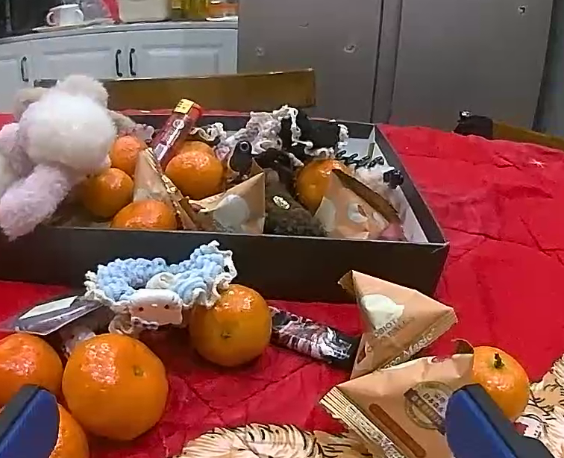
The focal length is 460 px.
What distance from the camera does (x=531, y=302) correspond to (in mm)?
254

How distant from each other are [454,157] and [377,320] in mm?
325

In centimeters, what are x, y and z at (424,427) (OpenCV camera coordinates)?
(5.3, 7.2, 15.2)

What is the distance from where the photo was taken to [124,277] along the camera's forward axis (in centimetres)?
19.8

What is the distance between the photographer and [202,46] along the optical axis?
1.570 metres

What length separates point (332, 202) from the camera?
262mm

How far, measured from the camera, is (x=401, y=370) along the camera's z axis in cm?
16.3

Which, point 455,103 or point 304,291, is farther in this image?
point 455,103

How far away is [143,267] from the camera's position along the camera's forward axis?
8.33 inches

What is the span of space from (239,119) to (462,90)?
1000 millimetres

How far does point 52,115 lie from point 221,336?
0.487 feet

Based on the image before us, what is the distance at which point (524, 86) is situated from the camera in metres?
1.163

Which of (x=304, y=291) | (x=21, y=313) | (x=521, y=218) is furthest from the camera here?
(x=521, y=218)

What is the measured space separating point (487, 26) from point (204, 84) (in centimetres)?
83.6

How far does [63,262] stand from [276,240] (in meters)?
0.119

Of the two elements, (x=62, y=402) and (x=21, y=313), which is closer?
(x=62, y=402)

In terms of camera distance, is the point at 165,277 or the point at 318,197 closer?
the point at 165,277

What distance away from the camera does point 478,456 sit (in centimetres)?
8.7

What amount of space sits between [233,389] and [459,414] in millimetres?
115

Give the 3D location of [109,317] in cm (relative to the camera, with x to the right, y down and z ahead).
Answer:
(-8.0, 4.1, 20.1)

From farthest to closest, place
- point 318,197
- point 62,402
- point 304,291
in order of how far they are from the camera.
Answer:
point 318,197 > point 304,291 > point 62,402

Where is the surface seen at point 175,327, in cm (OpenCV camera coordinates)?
(-5.2, 4.8, 21.8)

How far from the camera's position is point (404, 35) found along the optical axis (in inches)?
44.60
